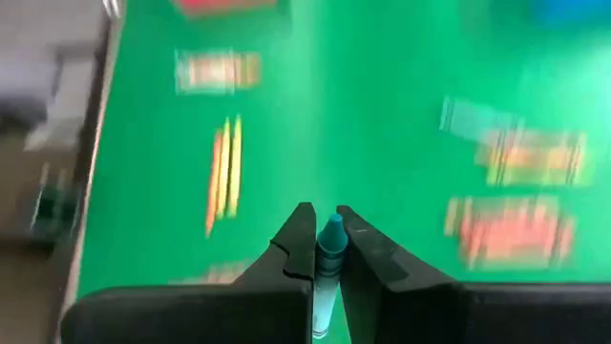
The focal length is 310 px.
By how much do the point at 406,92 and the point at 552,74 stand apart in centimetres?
15.1

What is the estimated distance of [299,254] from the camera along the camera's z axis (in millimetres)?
70

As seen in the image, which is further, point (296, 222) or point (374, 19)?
point (374, 19)

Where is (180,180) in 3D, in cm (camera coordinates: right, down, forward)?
(-13.3, 1.2, 33.8)

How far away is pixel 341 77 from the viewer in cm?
35.6

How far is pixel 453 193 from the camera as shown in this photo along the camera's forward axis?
295mm

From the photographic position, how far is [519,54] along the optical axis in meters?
0.34

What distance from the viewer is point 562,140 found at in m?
0.30

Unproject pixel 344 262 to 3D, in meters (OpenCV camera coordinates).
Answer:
(0.011, 0.026, 0.086)

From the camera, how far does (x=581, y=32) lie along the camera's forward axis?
33.6 centimetres

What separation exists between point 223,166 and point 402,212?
18.9 centimetres

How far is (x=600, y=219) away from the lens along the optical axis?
0.27 metres

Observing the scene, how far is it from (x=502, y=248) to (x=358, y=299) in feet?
0.83

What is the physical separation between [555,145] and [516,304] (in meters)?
0.34

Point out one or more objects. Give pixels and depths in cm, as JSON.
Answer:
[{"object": "light blue crayon", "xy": [328, 258], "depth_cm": 8.5}]

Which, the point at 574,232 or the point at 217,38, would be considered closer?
the point at 574,232

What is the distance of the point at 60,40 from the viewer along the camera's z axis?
0.44 metres
